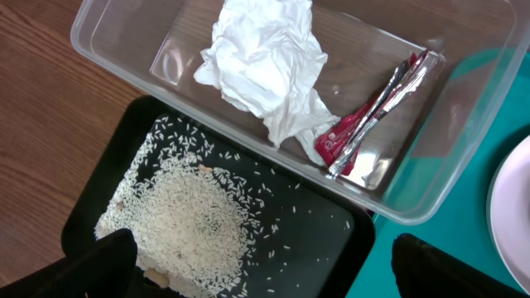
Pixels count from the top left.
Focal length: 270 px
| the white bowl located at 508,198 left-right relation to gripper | Right |
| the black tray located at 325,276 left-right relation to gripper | Right |
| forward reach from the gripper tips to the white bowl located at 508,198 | 12.9 centimetres |
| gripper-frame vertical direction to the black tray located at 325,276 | Down |
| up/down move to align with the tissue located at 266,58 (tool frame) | 3.6 centimetres up |
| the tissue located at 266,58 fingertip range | 21.3 centimetres |
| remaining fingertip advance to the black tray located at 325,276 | 11.9 centimetres |
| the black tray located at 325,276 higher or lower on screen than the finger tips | Lower |
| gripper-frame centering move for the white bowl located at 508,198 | 22.2 centimetres to the right, 7.4 centimetres down |
